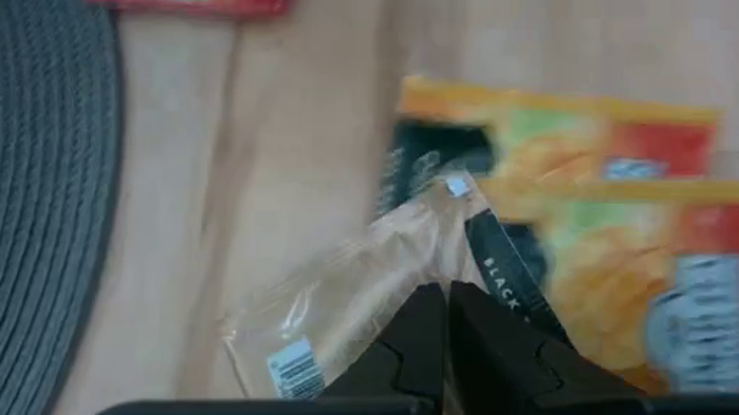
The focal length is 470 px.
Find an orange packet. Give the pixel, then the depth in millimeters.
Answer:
(682, 287), 91 millimeters

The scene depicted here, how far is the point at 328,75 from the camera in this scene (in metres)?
0.136

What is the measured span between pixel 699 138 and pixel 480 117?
0.166 ft

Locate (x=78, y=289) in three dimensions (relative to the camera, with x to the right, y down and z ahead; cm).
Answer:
(-8.3, 2.3, 13.6)

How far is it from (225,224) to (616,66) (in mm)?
112

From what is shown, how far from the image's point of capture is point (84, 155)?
0.487 feet

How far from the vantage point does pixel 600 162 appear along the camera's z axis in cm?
10.6

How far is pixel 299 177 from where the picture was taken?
130mm

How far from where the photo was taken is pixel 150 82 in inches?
5.94

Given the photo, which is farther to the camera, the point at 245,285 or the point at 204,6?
the point at 204,6

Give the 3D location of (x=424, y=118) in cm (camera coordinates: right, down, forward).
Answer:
(1.5, -2.3, 12.2)

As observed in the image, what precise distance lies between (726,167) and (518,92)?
0.052 meters

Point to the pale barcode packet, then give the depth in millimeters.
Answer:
[365,295], 113 millimeters

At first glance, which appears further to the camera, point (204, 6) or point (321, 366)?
point (204, 6)

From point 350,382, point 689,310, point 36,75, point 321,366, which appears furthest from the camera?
point 36,75

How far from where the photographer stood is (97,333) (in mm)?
132

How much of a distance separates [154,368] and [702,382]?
0.128 meters

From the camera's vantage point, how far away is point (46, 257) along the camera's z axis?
141 mm

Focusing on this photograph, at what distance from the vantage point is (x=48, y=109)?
15.8 centimetres
